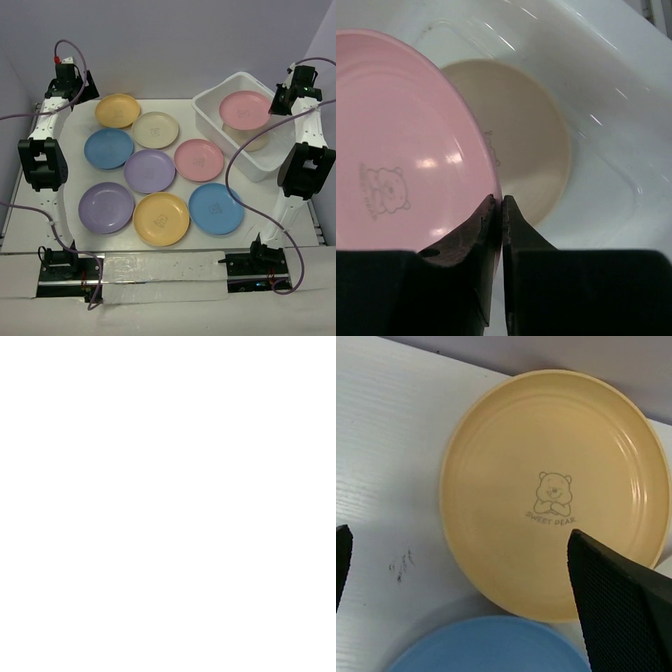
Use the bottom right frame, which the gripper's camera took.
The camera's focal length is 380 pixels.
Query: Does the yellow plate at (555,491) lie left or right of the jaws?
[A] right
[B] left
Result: [A] right
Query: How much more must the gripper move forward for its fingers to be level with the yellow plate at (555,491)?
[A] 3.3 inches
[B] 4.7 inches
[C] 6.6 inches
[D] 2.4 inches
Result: [B] 4.7 inches
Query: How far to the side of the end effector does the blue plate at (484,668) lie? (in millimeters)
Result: 15 millimeters to the right
